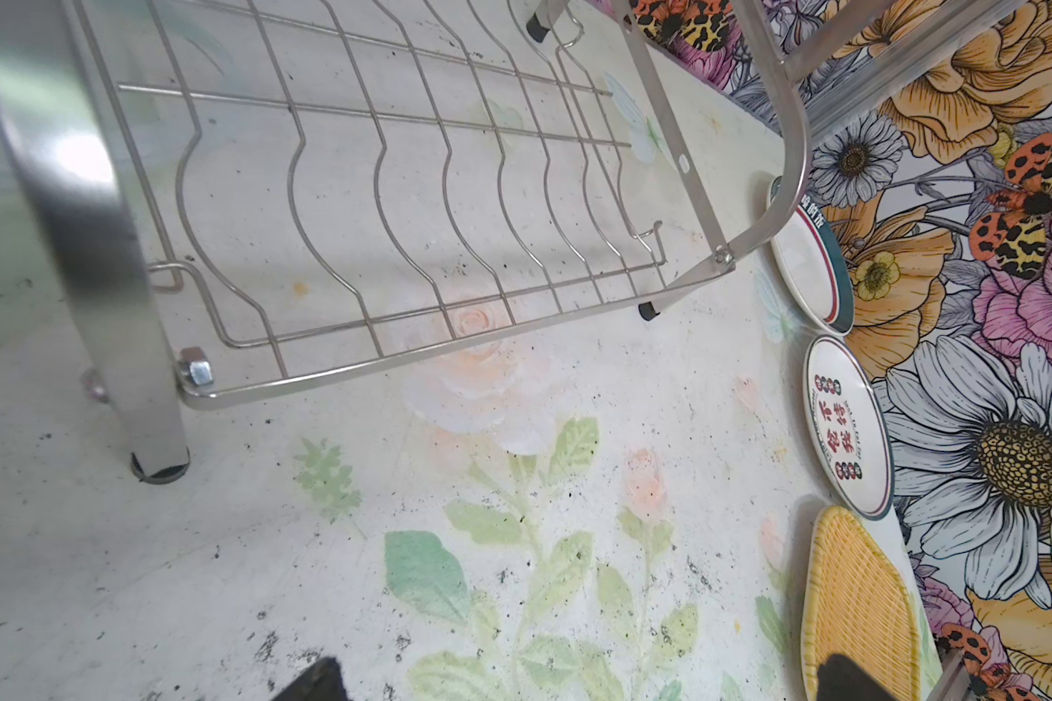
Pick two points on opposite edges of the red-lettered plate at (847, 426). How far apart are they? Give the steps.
True size ~ 20.2 cm
Opposite edges: (815, 339), (879, 517)
Apparent size = sqrt((879 - 815)**2 + (517 - 339)**2) = 189 px
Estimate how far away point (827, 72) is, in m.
0.689
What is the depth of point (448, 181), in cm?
28.9
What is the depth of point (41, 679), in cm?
14.6
